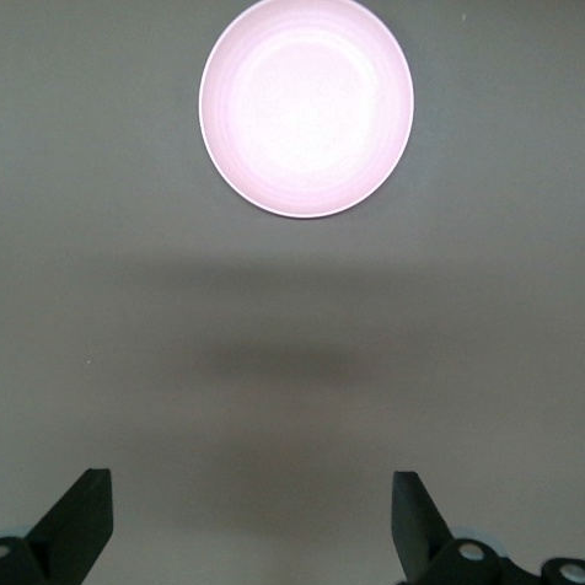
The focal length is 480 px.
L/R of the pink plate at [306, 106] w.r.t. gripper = right
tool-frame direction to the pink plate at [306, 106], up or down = up
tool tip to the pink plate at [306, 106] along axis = 31.1 cm
